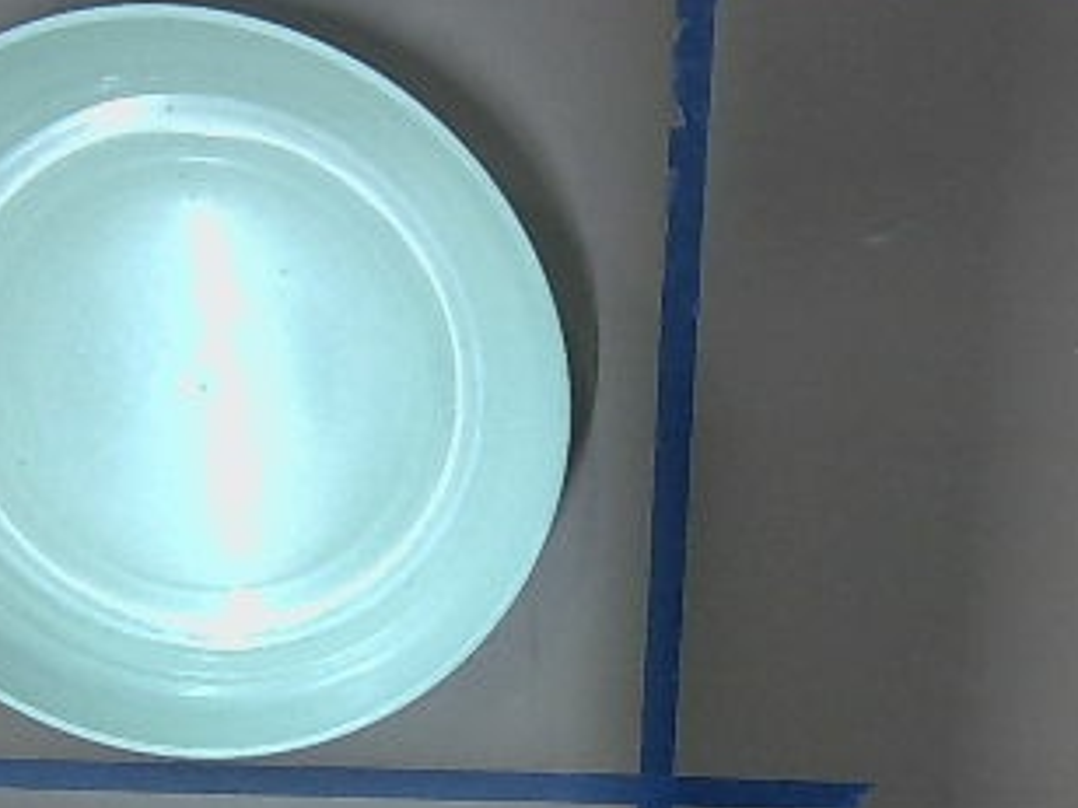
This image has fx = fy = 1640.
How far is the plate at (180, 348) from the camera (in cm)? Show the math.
Real span ≈ 19.6 cm
Edges: (18, 704), (344, 53)
Span in pixels = √((344 - 18)² + (704 - 53)²) = 728 px
Distance from the camera = focal length × real span / span in pixels = 1640 × 19.6 / 728 = 44.2 cm
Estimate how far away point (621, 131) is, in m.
0.418
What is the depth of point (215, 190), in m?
0.416
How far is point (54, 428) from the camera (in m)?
0.438
